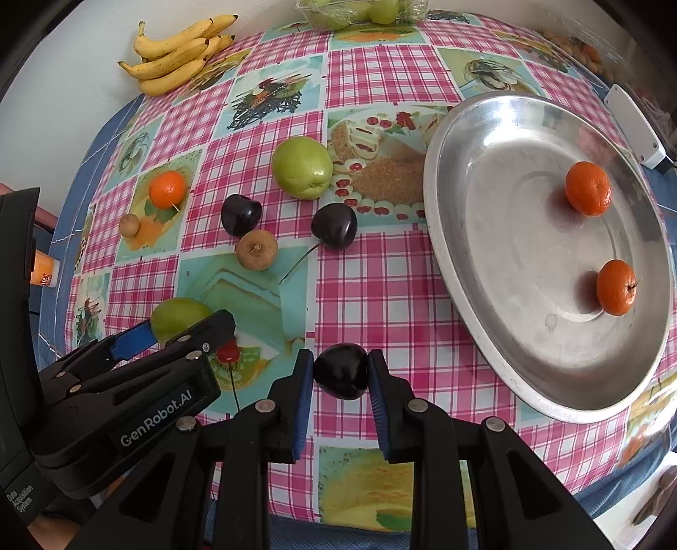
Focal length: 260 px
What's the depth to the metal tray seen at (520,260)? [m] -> 0.131
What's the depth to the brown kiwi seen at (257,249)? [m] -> 0.143
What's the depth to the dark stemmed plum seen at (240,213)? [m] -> 0.153
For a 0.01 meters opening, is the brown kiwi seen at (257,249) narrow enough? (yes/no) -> No
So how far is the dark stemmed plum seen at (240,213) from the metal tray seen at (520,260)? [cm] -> 17.9
